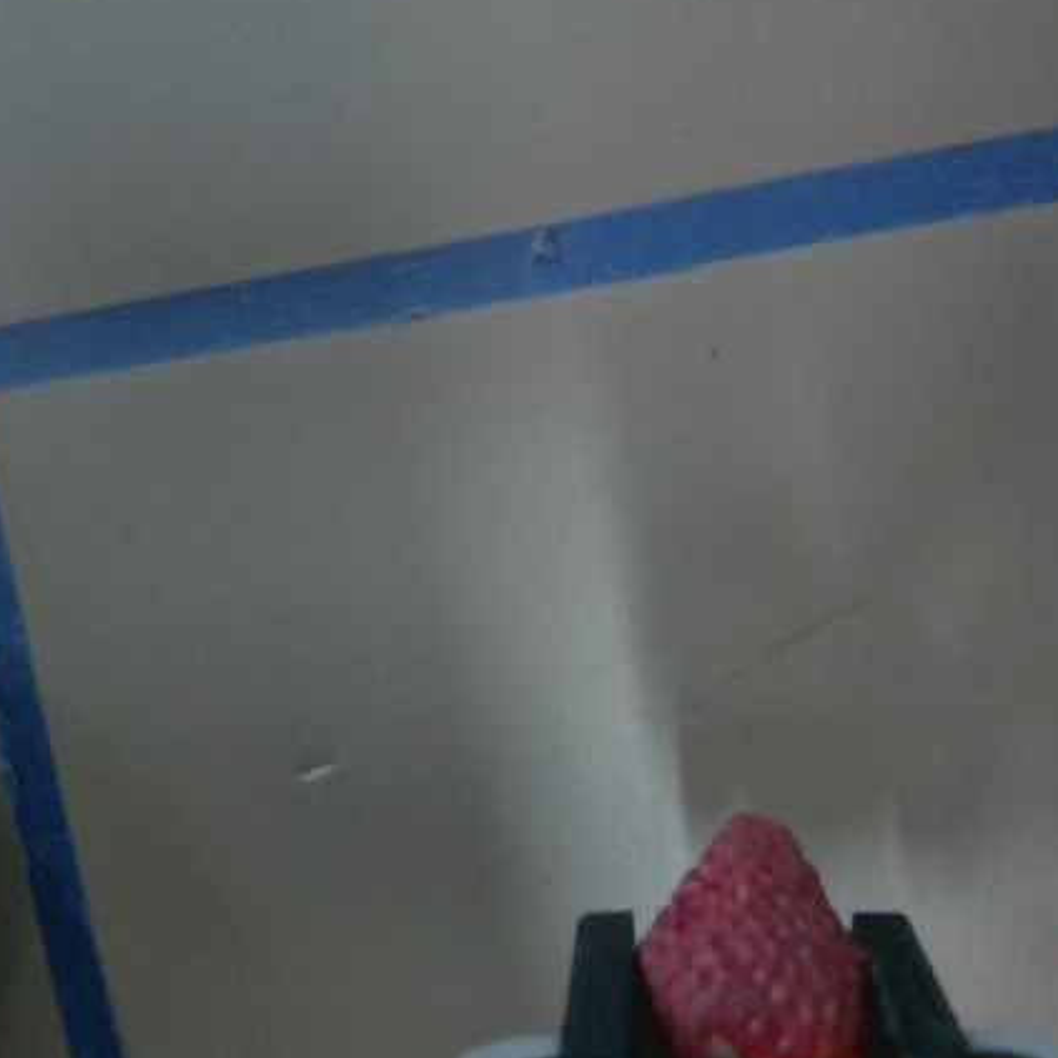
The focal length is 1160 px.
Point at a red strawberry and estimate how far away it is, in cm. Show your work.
Position in the image: (753, 971)
Edge pixels: (643, 980), (866, 980)
Apparent size = 866 − 643 = 223 px
Actual size ≈ 2.7 cm
Distance from the camera = focal length × actual size ÷ apparent size = 1160 × 2.7 ÷ 223 = 14.0 cm
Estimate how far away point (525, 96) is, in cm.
16.8
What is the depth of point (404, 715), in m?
0.184
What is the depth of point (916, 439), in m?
0.169
